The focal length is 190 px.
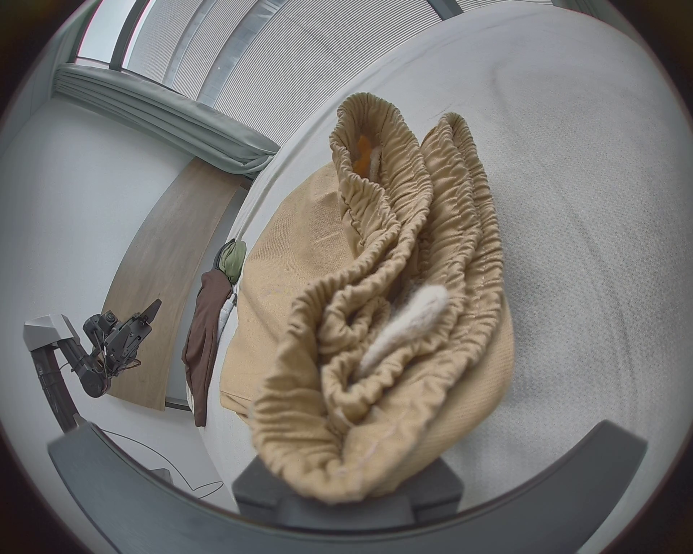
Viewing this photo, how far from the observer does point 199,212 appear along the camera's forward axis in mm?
885

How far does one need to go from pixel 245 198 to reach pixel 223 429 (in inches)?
48.28

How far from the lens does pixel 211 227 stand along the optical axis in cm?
91.7

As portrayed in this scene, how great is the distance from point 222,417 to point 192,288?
801mm

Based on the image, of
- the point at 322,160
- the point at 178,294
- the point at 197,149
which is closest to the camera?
the point at 322,160

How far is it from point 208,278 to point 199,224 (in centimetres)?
63.0

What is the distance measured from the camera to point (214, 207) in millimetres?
956

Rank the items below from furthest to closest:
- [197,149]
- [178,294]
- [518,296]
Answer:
[197,149] → [178,294] → [518,296]

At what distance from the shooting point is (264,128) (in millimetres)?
951

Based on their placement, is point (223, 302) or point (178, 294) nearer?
point (223, 302)

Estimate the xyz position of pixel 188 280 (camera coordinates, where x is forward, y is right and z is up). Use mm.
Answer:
(765, -787, -12)

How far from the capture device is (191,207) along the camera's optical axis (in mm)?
856

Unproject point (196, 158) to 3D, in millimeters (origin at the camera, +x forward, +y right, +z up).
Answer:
(917, -1013, 811)

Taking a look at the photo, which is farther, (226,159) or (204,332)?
(226,159)

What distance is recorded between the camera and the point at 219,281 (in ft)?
1.437

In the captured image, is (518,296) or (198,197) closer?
(518,296)

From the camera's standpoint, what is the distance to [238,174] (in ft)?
3.487

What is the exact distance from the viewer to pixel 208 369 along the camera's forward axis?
342 mm

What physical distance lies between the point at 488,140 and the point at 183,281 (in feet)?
3.665

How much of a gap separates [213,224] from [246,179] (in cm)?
46.8

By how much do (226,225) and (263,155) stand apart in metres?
0.529

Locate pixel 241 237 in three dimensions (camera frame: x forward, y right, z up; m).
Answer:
(0.583, -0.358, 0.139)

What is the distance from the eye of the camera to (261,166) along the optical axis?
105.0 centimetres
